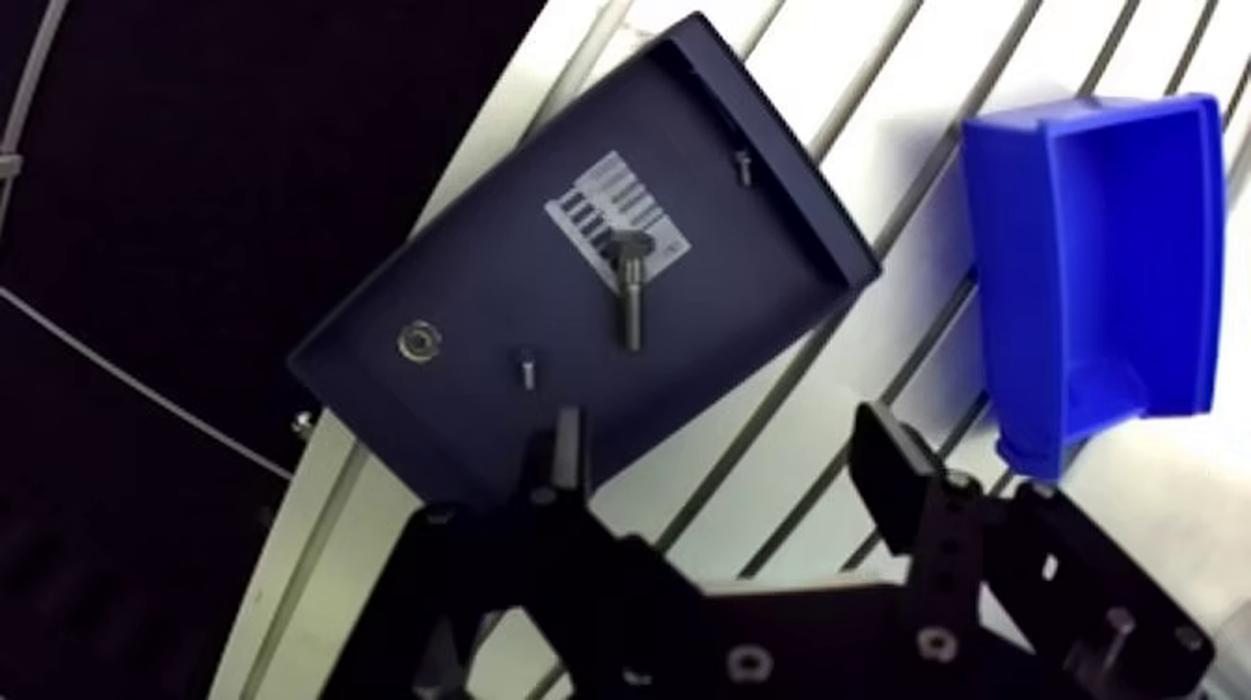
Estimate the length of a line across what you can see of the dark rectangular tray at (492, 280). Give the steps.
Actual span: about 12.6 cm
Edges: (486, 176), (678, 425)
Span in pixels = sqrt((678 - 486)^2 + (425 - 176)^2) = 314 px
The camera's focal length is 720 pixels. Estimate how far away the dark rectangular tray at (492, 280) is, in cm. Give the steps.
Distance from the camera = focal length * actual span / span in pixels = 720 * 12.6 / 314 = 28.9 cm
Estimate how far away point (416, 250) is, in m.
0.28
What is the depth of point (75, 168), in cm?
117.1
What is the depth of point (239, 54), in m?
1.12
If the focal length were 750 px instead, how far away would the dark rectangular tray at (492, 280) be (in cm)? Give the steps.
Distance from the camera = focal length * actual span / span in pixels = 750 * 12.6 / 314 = 30.1 cm
